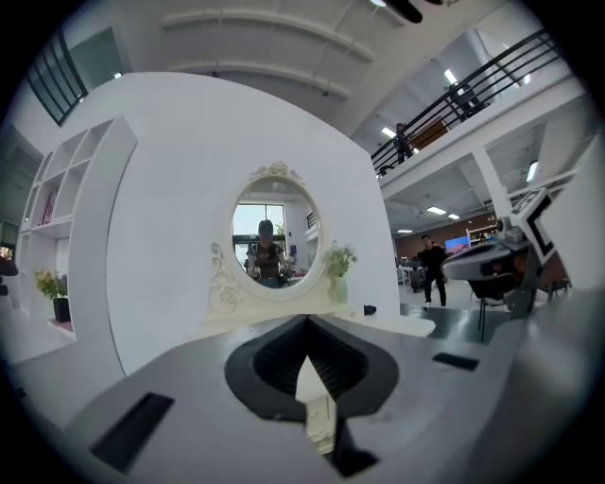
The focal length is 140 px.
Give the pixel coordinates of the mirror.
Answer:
(275, 236)

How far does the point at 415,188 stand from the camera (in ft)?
8.662

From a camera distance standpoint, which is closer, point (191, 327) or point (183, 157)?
point (191, 327)

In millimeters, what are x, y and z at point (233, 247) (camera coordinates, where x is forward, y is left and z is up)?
(599, 317, -19)

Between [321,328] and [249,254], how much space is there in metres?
0.605

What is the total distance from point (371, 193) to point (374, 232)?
34.3 centimetres

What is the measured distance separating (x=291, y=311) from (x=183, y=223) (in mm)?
647

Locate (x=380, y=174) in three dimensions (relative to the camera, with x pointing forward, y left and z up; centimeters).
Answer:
(327.4, -202.8, 181.5)

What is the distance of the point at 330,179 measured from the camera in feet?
2.881

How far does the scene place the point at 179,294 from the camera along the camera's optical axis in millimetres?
480

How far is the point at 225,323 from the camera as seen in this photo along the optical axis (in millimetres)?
508

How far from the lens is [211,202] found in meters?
0.595

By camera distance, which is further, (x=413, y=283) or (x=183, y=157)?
(x=413, y=283)

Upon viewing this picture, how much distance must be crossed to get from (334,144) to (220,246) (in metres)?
1.111

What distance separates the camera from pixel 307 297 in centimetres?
66.2

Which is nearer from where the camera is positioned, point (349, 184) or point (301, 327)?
point (301, 327)

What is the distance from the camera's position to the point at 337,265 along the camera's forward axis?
0.664m

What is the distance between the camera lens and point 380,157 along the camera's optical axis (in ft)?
10.270
